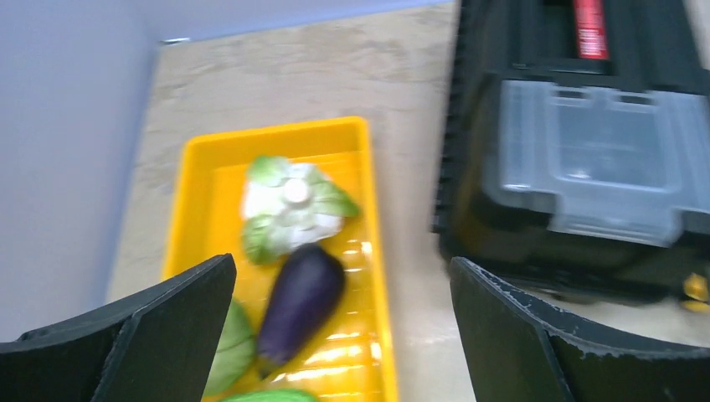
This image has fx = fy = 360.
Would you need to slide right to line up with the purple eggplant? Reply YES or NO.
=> NO
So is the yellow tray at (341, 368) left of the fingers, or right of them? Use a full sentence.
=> Relative to my fingers, the yellow tray is on my left.
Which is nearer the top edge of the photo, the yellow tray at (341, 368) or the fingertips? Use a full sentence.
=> The fingertips are closer to the top edge than the yellow tray at (341, 368).
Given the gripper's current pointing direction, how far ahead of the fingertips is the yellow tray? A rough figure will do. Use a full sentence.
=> Counting only the direction the gripper points, the yellow tray is ahead of the jaw tips by 48 mm.
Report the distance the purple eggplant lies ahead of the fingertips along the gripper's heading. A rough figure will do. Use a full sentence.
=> Moving straight along its axis, the tool tip reaches the level of the purple eggplant after 104 mm.
